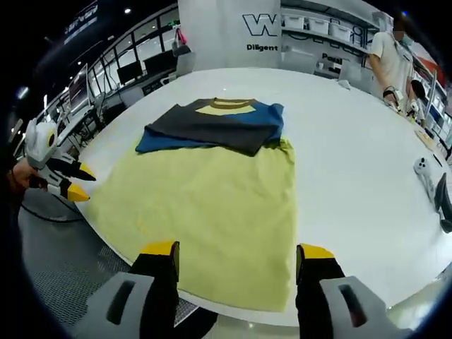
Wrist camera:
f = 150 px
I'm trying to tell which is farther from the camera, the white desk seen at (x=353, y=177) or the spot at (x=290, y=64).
The farther one is the spot at (x=290, y=64).
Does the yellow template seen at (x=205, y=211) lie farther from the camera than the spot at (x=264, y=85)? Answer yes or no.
No
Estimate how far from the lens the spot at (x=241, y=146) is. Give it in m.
About 0.246 metres from the camera.
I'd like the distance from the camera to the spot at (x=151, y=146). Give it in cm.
It's 27.9 centimetres away.
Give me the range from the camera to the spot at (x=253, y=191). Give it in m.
Approximately 0.193 metres.
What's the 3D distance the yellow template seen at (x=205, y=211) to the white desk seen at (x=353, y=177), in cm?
About 24.1 centimetres, straight-line.
